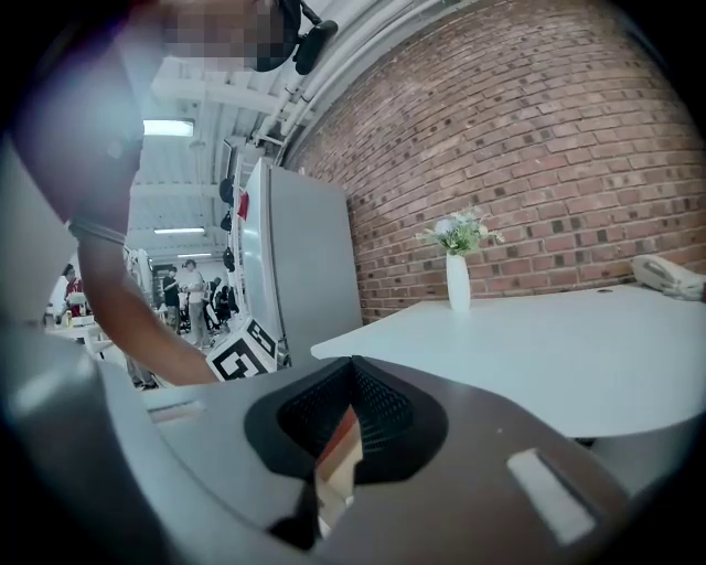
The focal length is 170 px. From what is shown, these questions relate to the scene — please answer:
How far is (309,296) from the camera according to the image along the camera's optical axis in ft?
2.59

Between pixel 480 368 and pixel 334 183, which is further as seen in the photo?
pixel 334 183

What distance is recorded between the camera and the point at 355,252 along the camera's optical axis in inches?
43.76

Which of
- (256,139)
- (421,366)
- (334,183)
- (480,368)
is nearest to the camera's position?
(480,368)

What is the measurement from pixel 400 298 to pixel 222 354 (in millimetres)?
840

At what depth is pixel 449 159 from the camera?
0.60 metres

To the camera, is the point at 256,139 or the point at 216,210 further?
the point at 216,210

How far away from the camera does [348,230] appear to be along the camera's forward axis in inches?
40.12

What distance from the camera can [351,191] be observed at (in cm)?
108.8

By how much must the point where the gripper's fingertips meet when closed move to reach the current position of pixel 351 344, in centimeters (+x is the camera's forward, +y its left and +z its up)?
(29.1, 0.0, -11.1)

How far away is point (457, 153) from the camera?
0.57m

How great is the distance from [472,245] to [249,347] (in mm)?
568

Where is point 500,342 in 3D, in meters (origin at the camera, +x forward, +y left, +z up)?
(0.244, -0.274, -0.120)

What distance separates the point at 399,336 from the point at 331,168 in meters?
1.36

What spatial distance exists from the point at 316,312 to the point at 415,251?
57.9cm

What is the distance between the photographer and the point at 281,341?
66.9cm

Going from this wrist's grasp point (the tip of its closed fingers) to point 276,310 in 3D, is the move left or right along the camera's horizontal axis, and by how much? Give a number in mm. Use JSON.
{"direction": "left", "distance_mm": 324}

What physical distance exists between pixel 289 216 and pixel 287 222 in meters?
0.03

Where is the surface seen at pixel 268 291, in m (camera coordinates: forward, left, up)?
(0.653, 0.355, -0.056)

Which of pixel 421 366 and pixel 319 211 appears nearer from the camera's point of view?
pixel 421 366

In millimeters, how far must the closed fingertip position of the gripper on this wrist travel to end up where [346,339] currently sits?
349

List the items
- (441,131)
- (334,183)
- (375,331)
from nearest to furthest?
1. (375,331)
2. (441,131)
3. (334,183)

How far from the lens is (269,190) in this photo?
67.8 cm

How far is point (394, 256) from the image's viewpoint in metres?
0.90

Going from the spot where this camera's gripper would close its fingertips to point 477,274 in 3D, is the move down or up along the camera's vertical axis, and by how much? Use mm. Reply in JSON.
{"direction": "up", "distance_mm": 71}

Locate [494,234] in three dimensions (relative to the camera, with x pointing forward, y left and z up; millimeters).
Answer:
(403, -417, 131)

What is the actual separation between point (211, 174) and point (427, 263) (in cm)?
351.8
